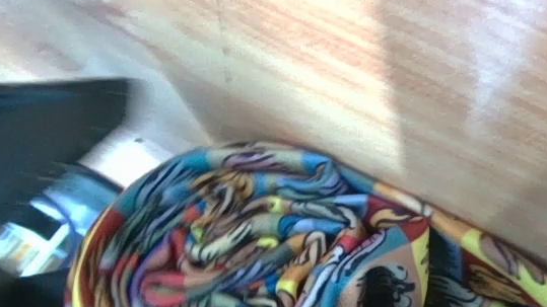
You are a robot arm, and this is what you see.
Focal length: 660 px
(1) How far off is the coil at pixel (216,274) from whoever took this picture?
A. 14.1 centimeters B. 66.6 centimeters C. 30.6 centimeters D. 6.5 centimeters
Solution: A.
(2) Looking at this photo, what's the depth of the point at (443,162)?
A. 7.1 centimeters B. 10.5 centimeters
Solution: B.
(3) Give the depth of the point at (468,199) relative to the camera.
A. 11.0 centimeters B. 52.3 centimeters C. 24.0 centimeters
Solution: A.
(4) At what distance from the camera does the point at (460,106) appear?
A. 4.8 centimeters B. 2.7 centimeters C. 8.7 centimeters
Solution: C.
